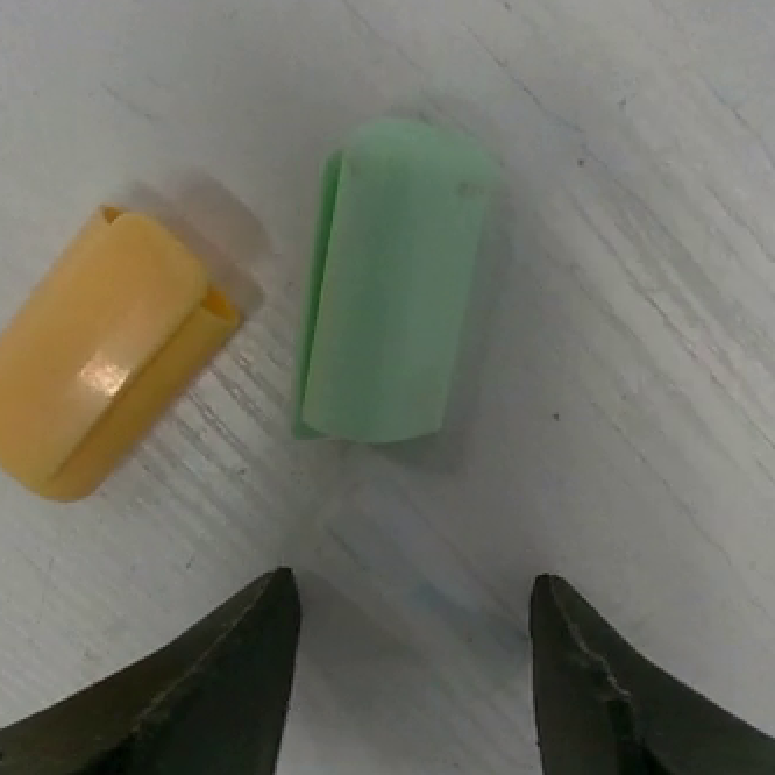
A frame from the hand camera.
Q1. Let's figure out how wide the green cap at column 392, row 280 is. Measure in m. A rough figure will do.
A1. 0.02m

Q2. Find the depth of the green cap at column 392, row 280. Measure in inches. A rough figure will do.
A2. 5in

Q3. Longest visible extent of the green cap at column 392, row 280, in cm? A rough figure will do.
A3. 4cm

